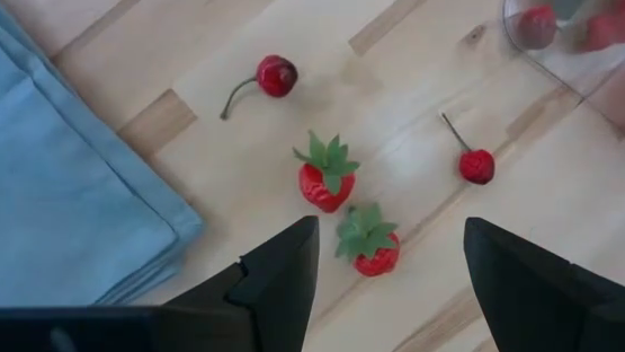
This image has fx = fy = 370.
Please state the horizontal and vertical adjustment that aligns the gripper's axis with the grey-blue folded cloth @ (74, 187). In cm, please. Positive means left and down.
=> (16.4, 2.1)
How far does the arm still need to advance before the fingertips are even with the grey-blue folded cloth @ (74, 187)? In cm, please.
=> 8.1
